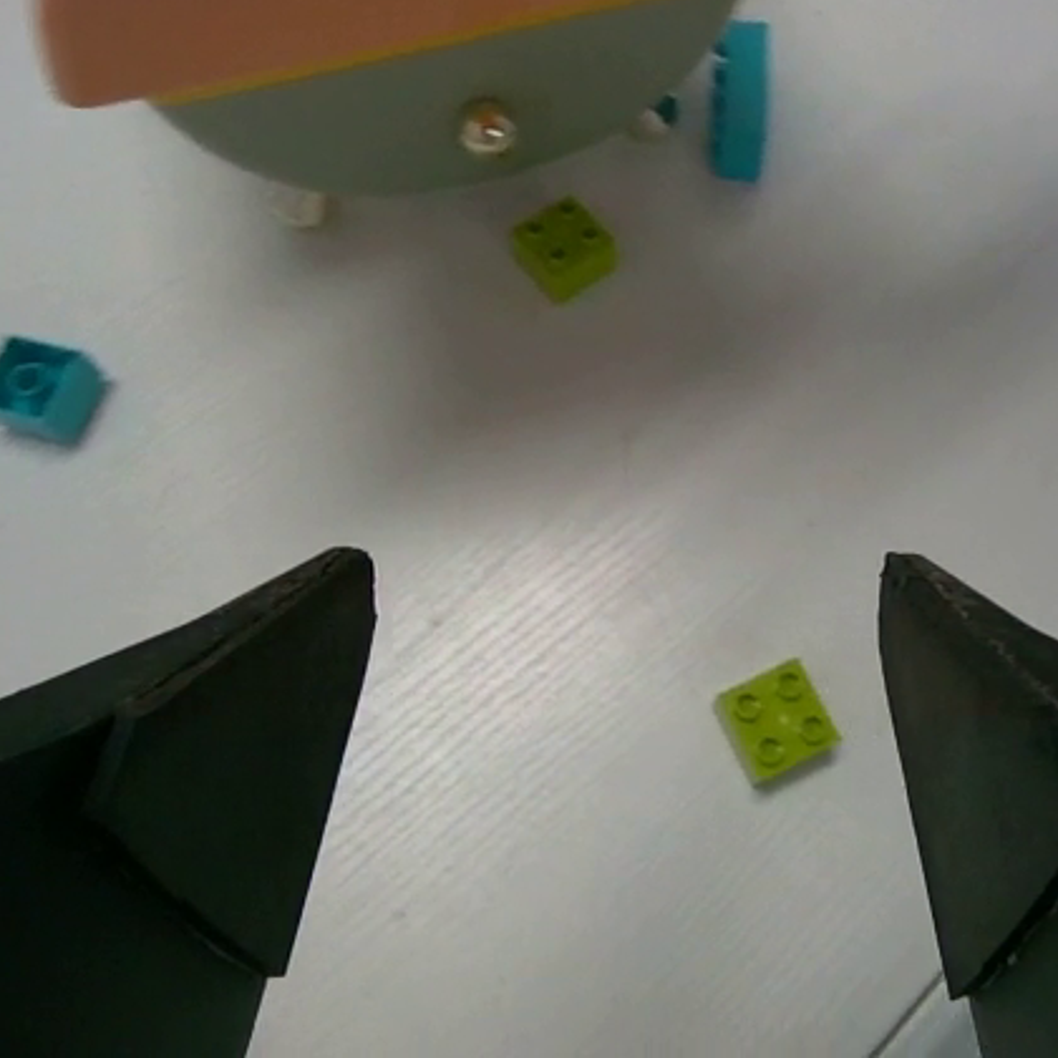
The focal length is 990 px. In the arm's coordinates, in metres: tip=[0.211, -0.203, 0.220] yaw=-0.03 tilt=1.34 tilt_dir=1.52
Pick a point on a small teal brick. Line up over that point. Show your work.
Small teal brick: at (39, 389)
Where the gripper would land: (614, 778)
Error right in the image ≈ -0.218 m
Error up in the image ≈ 0.135 m
Image right, in the arm's axes = (cos(yaw), sin(yaw)) = (cos(-0.03), sin(-0.03)) = (1.000, -0.030)
Image up, in the arm's axes = (-sin(yaw), cos(yaw)) = (0.030, 1.000)
Move = error right · image right + error up · image up = -0.218 · (1.000, -0.030) + 0.135 · (0.030, 1.000) = (-0.214, 0.142) m
Goal = tip + move = (0.211, -0.203) + (-0.214, 0.142) = (-0.003, -0.061) m
Distance to move = √((-0.214)² + 0.142²) = 0.257 m
Lined up to begin with (within 0.02 m)? 0.257 ≥ 0.02, so no
